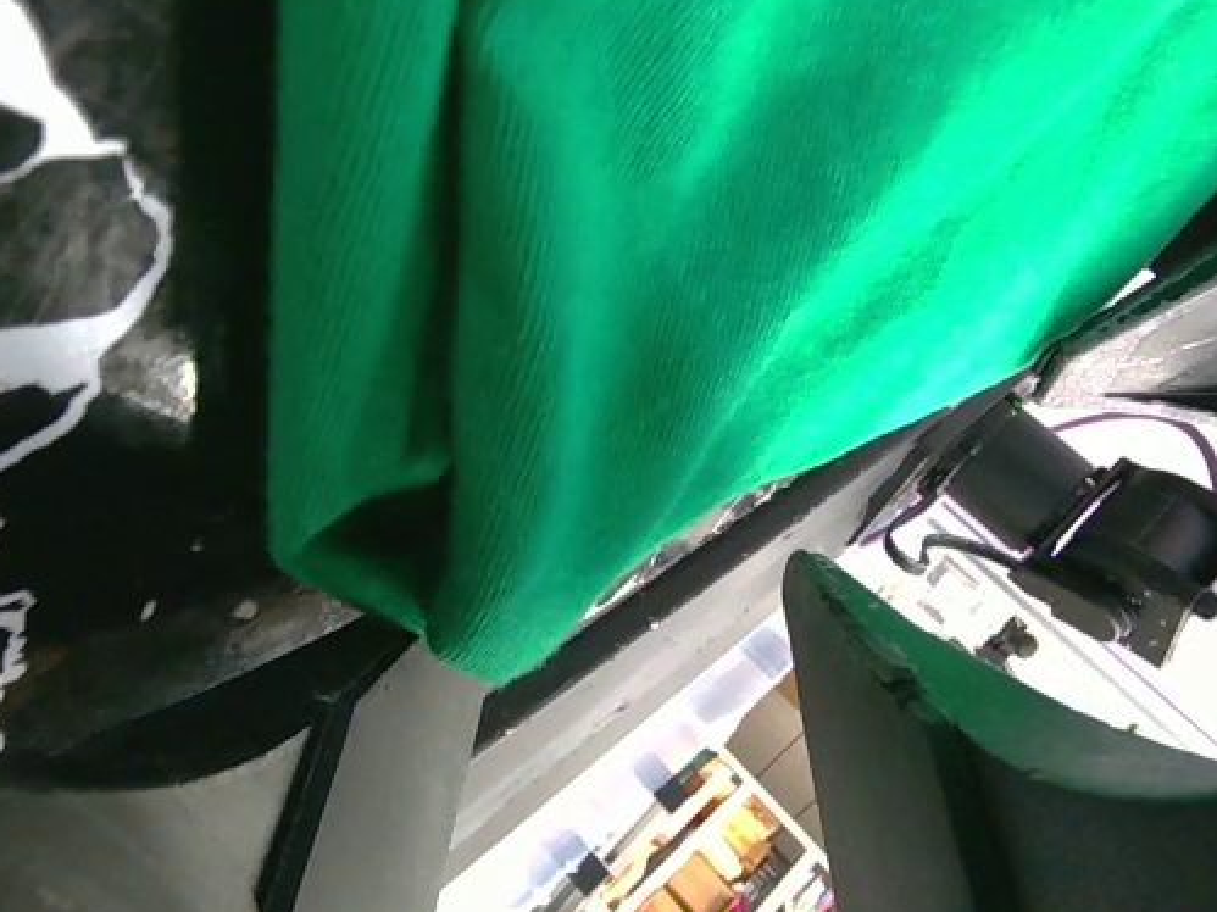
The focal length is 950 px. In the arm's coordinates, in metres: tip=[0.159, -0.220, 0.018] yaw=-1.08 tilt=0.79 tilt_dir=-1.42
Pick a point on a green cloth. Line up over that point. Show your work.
Green cloth: pixel (696, 167)
Where the gripper would land: (551, 492)
Error right in the picture: about 0.010 m
Error up in the picture: about 0.081 m
Picture right, in the arm's axes = (cos(yaw), sin(yaw)) = (cos(-1.08), sin(-1.08)) = (0.471, -0.882)
Picture up, in the arm's axes = (-sin(yaw), cos(yaw)) = (0.882, 0.471)
Move = error right * picture right + error up * picture up = 0.010 * (0.471, -0.882) + 0.081 * (0.882, 0.471) = (0.076, 0.029) m
New position = tip + move = (0.159, -0.220) + (0.076, 0.029) = (0.235, -0.191) m
Length of the move = sqrt(0.076^2 + 0.029^2) = 0.081 m
Lined up before the move (within 0.02 m)? 0.081 >= 0.02, so no
